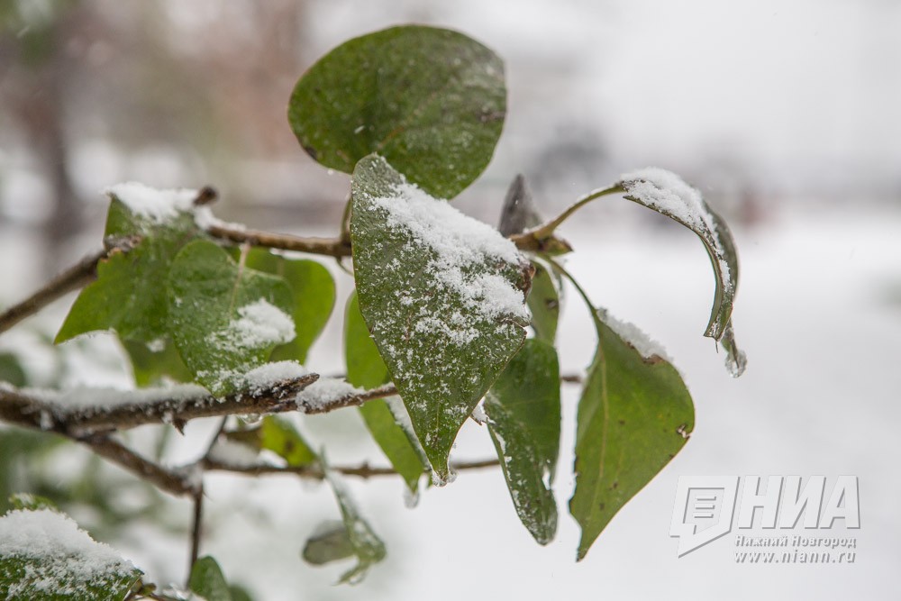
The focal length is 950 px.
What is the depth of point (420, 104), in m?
0.205
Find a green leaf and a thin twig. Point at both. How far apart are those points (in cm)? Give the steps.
Green leaf: at (434, 299), depth ≈ 14.9 cm
Thin twig: at (282, 241), depth ≈ 21.2 cm
Difference across the image ≈ 3.7 cm
Depth difference = 21.2 − 14.9 = 6.3 cm
Distance = √(difference across the image² + depth difference²) = √(3.7² + 6.3²) = 7.3 cm
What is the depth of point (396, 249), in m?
0.152
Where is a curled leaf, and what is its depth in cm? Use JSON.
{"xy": [709, 232], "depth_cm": 16.6}
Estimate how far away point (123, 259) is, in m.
0.203
